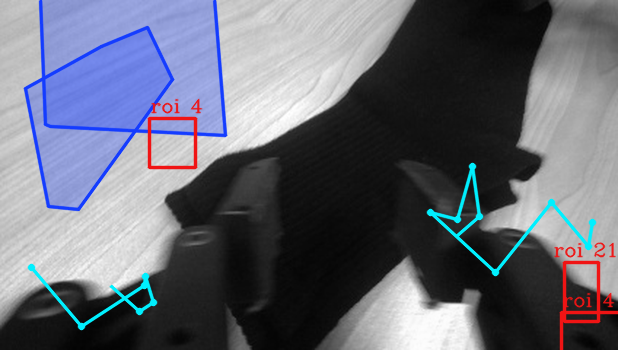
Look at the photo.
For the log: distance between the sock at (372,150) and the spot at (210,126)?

About 7.7 centimetres.

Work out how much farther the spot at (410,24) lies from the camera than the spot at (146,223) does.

About 7.3 centimetres.

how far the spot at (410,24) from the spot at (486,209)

About 12.8 centimetres.

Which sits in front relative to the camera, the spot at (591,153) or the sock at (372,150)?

The sock at (372,150).

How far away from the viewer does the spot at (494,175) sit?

About 13.4 centimetres.

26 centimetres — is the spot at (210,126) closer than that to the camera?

Yes.

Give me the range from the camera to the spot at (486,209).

About 13.3 centimetres.

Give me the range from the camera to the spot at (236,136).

About 14.9 centimetres.

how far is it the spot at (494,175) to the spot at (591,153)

About 8.1 centimetres.

